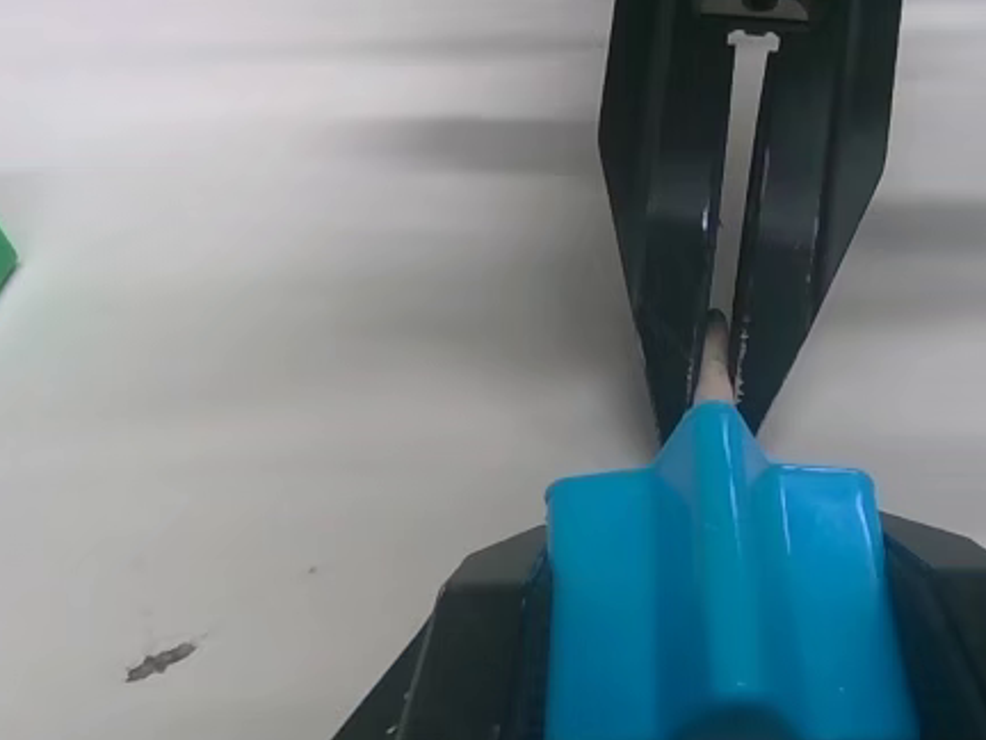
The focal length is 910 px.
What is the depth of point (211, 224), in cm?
15.8
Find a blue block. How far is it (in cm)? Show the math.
Position in the image: (724, 615)
Edges: (552, 616), (889, 607)
Span in the image = √((889 − 552)² + (616 − 607)²) = 337 px
Actual span ≈ 2.9 cm
Depth = focal length × actual span / span in the image = 910 × 2.9 / 337 = 7.8 cm
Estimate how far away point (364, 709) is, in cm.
6.8
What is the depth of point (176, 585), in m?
0.110
